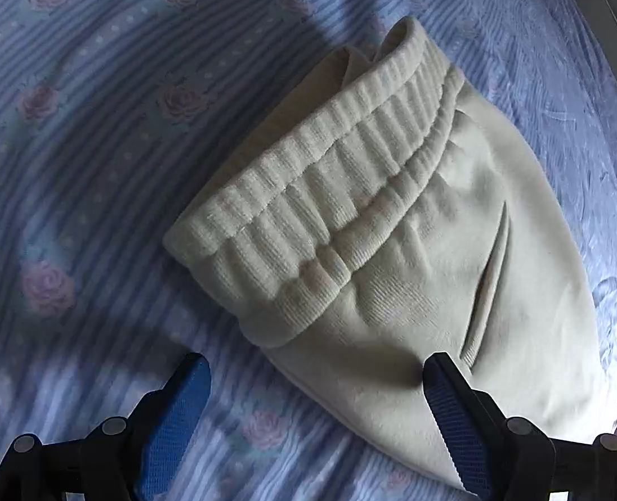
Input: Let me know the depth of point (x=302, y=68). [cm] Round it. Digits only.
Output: 15
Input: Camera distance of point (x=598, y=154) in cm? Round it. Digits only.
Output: 51
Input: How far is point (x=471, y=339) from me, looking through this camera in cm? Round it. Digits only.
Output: 14
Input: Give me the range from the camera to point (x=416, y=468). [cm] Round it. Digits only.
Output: 14
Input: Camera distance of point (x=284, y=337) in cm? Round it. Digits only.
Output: 10
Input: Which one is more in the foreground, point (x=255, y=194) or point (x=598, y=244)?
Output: point (x=255, y=194)
